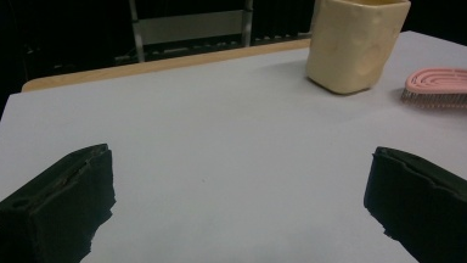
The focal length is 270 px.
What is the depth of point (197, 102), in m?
0.341
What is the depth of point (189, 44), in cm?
192.3
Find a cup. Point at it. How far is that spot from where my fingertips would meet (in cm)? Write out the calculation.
Where the fingertips would meet: at (236, 164), depth ≈ 11.4 cm
Cup: at (354, 43), depth ≈ 31.1 cm
Ahead = object depth - fingertip depth = 31.1 - 11.4 = 19.7 cm
Right of the fingertips ≈ 15.7 cm
Down from the fingertips ≈ -13.0 cm
Total distance = sqrt(ahead^2 + right^2 + down^2) = sqrt(19.7^2 + 15.7^2 + (-13.0)^2) = 28.3 cm
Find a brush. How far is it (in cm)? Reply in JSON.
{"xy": [439, 85], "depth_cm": 32.0}
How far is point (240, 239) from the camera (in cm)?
18.9
